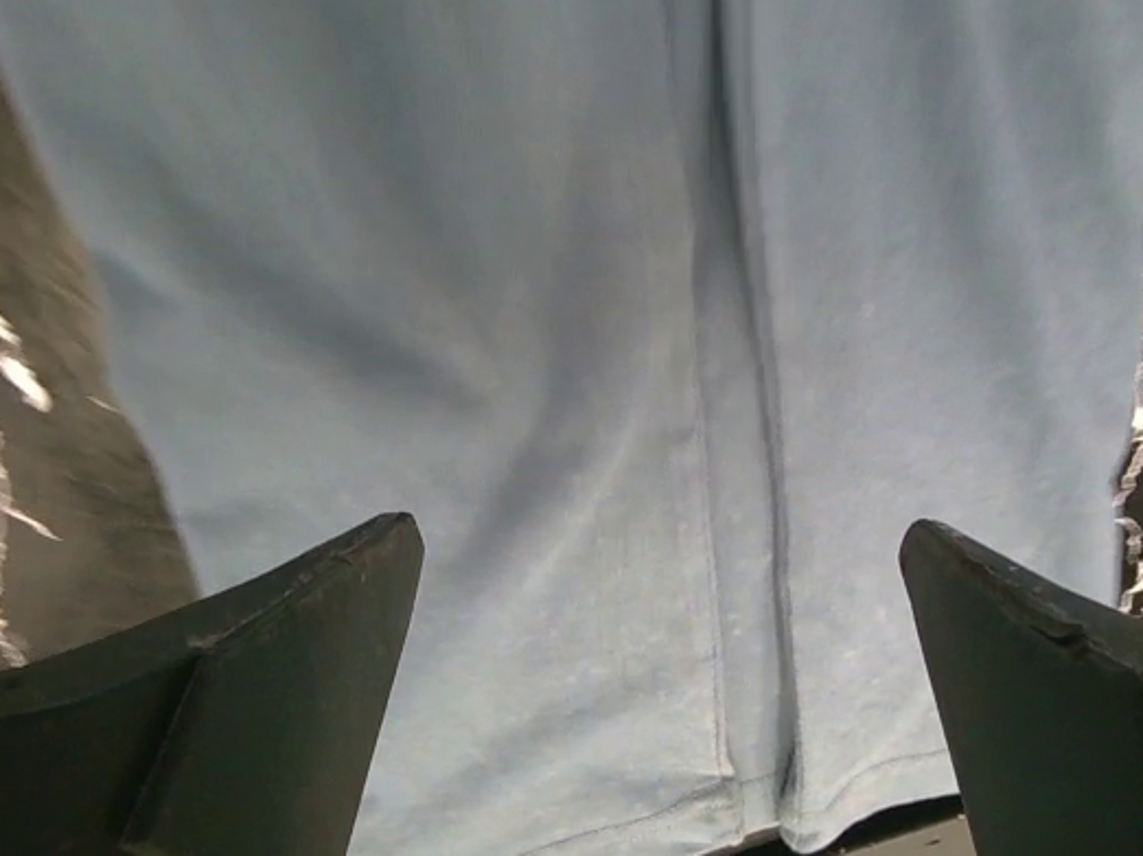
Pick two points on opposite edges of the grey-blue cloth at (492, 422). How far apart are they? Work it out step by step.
Real span ~ 24.5 cm
Edge pixels: (139, 422), (1126, 422)
Span in the image = 1126 - 139 = 987 px
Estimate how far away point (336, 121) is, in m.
0.165
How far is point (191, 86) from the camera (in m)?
0.157
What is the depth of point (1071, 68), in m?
0.189
